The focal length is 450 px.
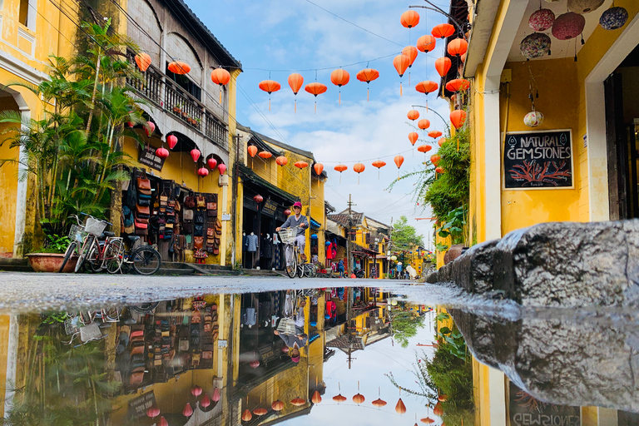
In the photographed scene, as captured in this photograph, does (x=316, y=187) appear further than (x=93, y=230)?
Yes

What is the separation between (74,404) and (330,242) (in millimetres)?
29277

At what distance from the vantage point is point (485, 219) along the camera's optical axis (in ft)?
20.1

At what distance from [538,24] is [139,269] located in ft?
26.1

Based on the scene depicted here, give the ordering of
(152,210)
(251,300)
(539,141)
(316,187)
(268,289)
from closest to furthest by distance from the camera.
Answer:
(251,300)
(268,289)
(539,141)
(152,210)
(316,187)

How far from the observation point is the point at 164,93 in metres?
11.4

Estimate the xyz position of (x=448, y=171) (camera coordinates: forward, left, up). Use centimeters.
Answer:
(768, -220, 70)

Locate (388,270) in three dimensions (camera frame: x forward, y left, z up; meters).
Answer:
(54.00, -8.22, -6.92)

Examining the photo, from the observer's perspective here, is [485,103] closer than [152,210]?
Yes

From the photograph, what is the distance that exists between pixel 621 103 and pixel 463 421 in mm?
6361

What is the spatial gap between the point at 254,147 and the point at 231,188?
1.95 m

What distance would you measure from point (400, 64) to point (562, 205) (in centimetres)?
582

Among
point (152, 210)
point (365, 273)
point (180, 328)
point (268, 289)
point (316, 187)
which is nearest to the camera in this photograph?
point (180, 328)

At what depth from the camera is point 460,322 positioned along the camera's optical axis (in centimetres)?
192

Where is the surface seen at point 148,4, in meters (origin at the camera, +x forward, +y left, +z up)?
(11.05, 4.19, 5.11)

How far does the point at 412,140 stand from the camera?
43.5 ft

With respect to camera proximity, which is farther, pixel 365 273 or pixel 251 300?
pixel 365 273

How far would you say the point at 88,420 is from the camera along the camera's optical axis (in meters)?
0.59

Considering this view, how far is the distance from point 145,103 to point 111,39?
1407 mm

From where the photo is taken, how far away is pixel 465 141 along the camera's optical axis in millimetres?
7543

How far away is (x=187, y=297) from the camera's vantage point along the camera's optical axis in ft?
10.6

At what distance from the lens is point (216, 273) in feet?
42.3

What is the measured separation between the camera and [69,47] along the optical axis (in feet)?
31.5
